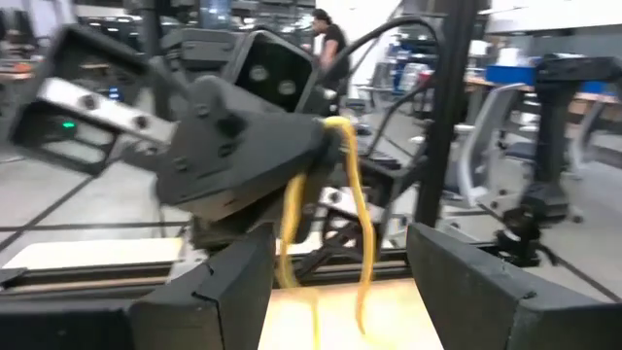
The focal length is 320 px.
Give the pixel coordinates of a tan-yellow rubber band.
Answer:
(367,233)

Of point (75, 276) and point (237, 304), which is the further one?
point (75, 276)

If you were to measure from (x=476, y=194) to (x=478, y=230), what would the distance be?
0.830m

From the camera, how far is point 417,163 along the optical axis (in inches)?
20.23

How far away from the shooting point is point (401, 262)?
0.611 meters

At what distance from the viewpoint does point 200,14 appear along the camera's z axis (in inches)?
29.92

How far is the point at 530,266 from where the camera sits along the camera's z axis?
0.639 meters

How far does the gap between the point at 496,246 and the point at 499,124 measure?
1375mm

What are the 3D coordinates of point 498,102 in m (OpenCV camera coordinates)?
(0.968, -0.397, 1.639)

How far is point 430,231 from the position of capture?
0.315ft

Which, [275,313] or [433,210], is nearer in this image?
[275,313]

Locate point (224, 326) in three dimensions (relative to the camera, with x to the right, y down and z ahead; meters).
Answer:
(-0.017, 0.029, 0.061)

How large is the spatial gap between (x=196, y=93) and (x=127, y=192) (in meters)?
3.112

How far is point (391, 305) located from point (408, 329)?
0.050 metres

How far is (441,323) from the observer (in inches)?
3.30

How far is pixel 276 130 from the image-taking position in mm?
106

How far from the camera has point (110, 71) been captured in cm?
13.7

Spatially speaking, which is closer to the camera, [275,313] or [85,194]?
[275,313]
